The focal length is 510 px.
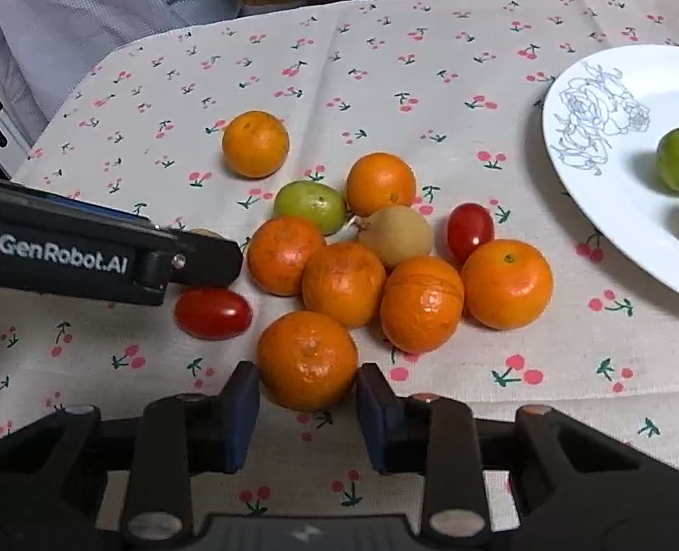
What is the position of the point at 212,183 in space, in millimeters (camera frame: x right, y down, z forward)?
(-67, -49, 264)

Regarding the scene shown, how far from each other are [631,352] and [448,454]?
0.404 ft

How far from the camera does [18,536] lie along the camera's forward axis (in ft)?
0.157

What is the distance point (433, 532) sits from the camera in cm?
5.8

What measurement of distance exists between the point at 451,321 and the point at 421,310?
0.037ft

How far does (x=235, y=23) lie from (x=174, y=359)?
12.12 inches

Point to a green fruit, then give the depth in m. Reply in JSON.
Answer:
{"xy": [310, 206], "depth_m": 0.214}

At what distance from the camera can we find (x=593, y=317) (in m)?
0.176

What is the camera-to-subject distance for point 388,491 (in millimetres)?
153

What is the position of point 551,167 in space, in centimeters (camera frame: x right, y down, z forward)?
(10.2, -5.1, 22.8)

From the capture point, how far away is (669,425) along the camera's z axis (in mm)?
143

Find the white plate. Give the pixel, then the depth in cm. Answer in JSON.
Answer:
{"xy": [657, 274], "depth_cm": 16.4}

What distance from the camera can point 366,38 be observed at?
32.7 centimetres

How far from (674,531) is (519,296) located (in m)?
0.122

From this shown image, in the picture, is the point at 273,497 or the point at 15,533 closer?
the point at 15,533

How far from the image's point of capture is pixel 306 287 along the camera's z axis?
0.185 m

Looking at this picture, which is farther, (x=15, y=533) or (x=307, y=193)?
(x=307, y=193)

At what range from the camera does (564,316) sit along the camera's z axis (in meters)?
0.179

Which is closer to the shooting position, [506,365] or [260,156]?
[506,365]
